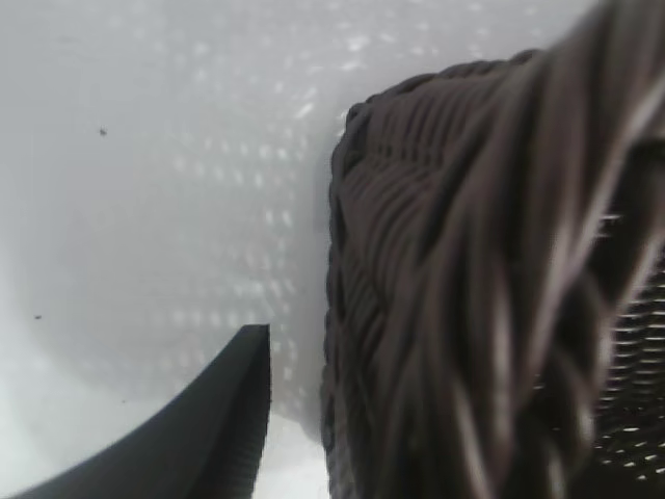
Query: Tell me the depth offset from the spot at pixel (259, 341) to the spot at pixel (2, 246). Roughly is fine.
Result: ~83 millimeters
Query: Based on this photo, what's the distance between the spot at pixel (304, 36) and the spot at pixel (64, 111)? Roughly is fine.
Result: ~90 millimeters
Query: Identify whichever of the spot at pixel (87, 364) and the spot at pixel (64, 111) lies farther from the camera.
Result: the spot at pixel (87, 364)
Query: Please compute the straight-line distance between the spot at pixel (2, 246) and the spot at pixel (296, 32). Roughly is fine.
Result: ~132 millimeters
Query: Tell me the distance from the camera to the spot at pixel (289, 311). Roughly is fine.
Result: ~244 millimeters
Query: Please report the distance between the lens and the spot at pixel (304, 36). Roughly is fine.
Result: ~206 millimeters
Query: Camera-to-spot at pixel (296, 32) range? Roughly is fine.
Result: ~205 millimeters
